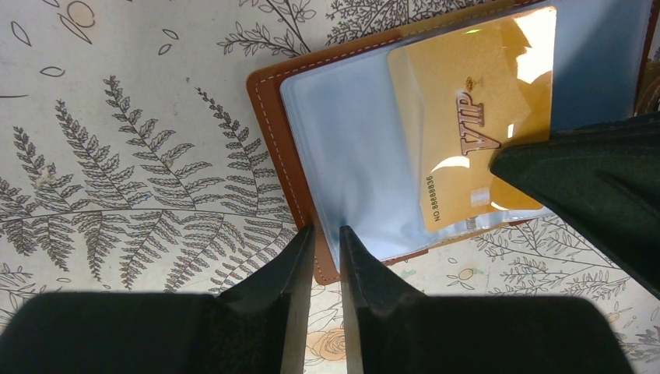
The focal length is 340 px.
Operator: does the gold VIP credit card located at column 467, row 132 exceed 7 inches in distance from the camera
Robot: Nope.
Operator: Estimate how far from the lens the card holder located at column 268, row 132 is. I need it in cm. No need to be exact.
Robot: 13 centimeters.
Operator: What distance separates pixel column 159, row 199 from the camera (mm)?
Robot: 134 millimeters.
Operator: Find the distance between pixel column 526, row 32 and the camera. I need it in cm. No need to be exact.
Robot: 11 centimeters.
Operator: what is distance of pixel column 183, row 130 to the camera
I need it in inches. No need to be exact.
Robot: 5 inches.
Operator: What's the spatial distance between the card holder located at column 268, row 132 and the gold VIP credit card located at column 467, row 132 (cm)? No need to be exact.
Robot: 8 centimeters.
